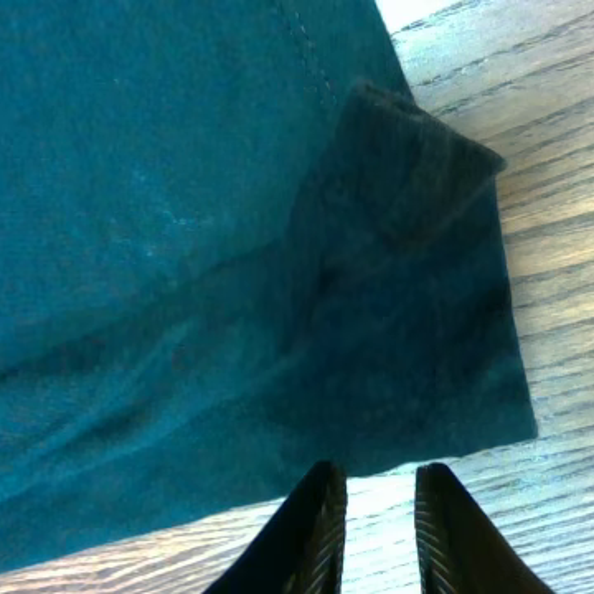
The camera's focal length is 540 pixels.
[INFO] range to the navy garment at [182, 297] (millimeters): 142
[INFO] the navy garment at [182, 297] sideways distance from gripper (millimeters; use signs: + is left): 52
